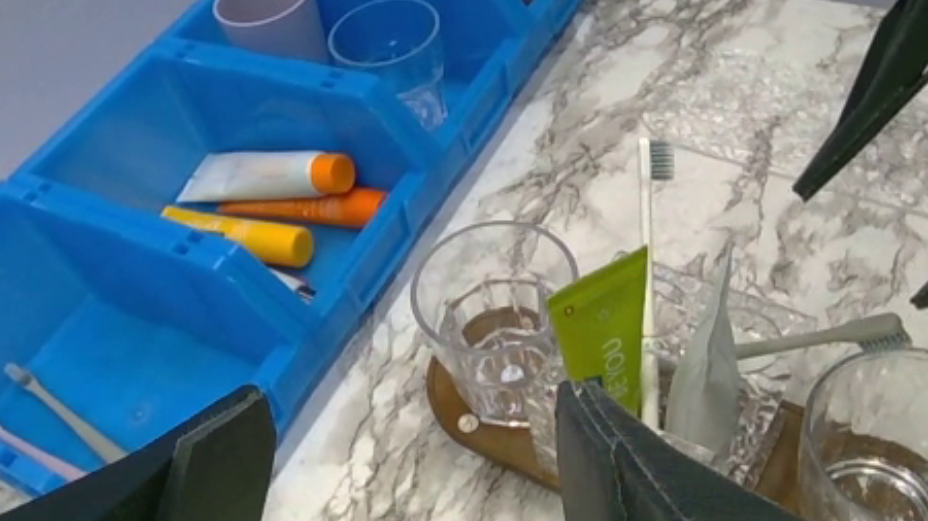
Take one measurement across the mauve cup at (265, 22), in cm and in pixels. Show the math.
Real size: about 7.2 cm
Opposite edges: (225, 33), (317, 10)
Size in the image = sqrt((317 - 225)^2 + (33 - 10)^2) = 95 px
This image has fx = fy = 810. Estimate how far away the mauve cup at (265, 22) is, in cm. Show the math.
Depth = focal length * real size / size in the image = 810 * 7.2 / 95 = 61.4 cm
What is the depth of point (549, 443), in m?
0.395
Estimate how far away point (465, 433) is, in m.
0.455
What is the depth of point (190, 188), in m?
0.649
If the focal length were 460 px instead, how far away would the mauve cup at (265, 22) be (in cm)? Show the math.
Depth = focal length * real size / size in the image = 460 * 7.2 / 95 = 34.9 cm
